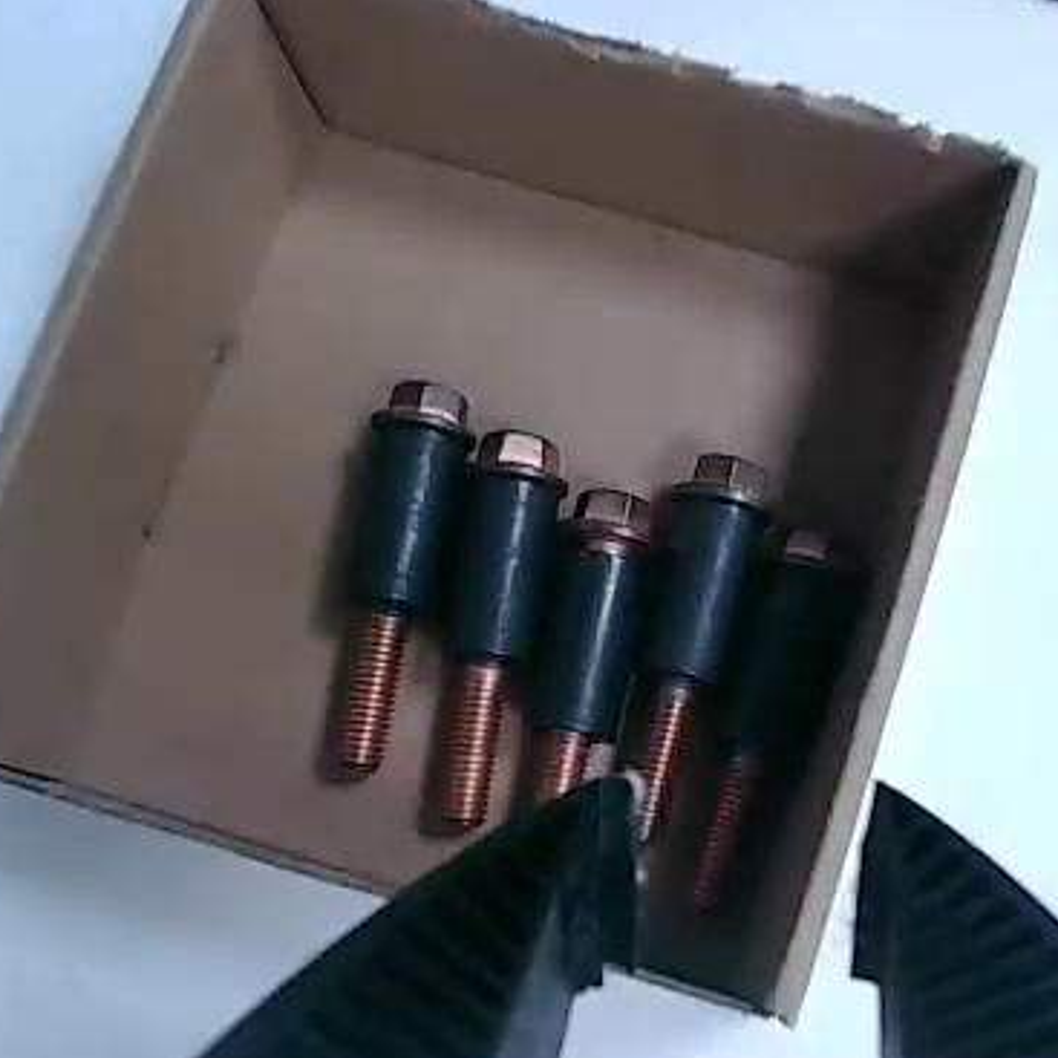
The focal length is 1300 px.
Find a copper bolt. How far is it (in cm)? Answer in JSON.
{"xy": [379, 647], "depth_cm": 24.6}
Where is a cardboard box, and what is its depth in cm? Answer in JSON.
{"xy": [658, 258], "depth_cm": 27.3}
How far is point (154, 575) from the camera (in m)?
0.257
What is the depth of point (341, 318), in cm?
26.9
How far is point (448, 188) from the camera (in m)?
0.276
